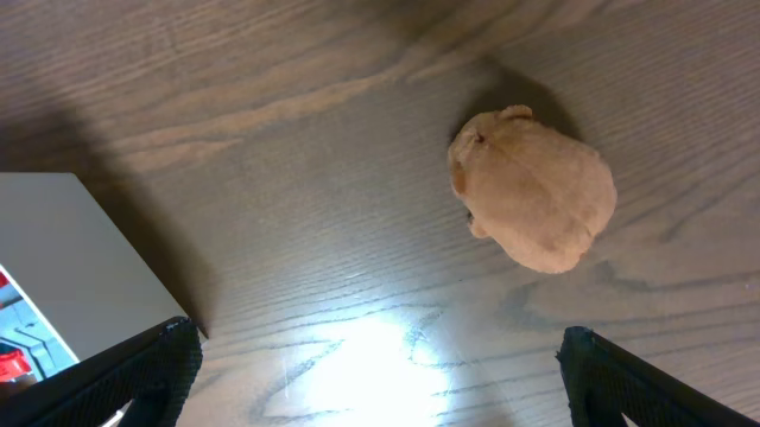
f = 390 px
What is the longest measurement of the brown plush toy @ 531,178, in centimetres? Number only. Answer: 10.7
